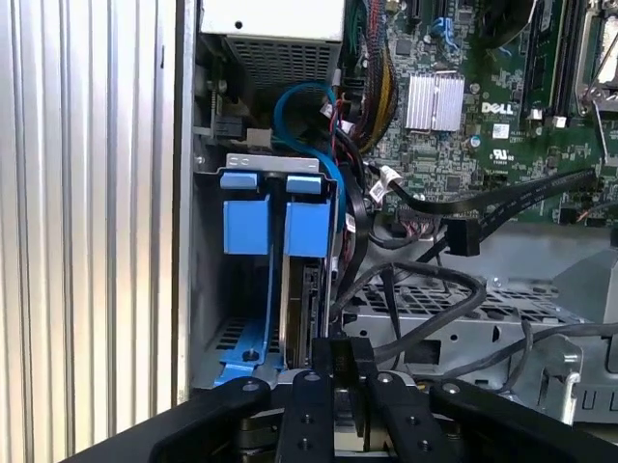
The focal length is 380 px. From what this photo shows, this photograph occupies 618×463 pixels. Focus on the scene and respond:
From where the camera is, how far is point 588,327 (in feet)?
0.699

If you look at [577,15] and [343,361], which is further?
[577,15]

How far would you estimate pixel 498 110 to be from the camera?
1.011 feet

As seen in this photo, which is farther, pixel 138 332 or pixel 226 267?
pixel 138 332

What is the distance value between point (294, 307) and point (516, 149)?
9.43 inches

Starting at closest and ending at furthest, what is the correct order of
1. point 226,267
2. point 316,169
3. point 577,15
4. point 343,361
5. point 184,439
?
point 184,439 < point 343,361 < point 316,169 < point 226,267 < point 577,15

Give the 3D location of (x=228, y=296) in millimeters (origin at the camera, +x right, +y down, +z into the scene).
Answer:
(-61, 46, 285)

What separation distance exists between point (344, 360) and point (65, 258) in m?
0.304

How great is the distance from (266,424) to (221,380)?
0.093m

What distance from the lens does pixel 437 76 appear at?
0.299 meters

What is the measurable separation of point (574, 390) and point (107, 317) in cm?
35.7

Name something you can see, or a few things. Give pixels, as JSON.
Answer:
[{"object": "perforated cage", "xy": [435, 306]}]

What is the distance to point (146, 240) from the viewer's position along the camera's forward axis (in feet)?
1.118

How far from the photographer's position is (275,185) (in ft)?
0.629

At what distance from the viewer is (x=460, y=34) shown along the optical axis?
0.299 metres

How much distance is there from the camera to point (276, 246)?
20.1cm

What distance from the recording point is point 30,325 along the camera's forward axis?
1.140 feet

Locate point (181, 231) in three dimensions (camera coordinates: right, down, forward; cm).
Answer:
(-5.8, -0.2, 17.1)
